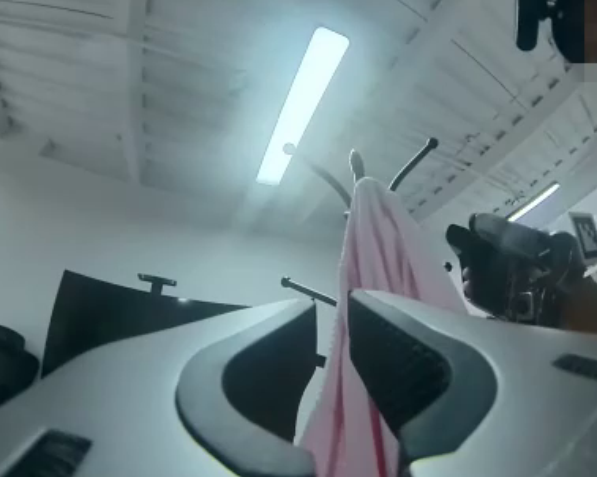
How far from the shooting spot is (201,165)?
2104 mm

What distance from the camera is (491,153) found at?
184.8 centimetres

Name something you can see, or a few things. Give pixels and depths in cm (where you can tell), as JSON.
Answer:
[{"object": "garment", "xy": [368, 255]}, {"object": "rack hooks", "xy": [416, 160], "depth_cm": 38.3}]

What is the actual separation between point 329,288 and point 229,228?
1.13 metres

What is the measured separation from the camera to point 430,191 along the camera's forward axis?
2.56 m

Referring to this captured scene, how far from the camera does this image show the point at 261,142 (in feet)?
6.15

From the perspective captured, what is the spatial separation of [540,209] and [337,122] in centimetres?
365.7

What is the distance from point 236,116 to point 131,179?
1.20 meters

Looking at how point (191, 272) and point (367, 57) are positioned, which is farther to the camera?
point (191, 272)

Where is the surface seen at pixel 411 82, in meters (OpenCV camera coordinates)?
(0.699, -0.951, 1.160)

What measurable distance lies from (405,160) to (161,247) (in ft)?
7.76

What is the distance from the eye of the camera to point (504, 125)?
1.59 m

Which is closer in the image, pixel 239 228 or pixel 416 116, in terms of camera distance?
pixel 416 116

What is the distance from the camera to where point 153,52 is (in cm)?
115.1

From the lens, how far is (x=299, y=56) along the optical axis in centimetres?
120.9

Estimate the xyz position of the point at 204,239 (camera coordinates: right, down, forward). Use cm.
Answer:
(-85.2, 2.7, 216.3)

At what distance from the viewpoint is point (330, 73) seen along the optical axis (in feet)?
3.09
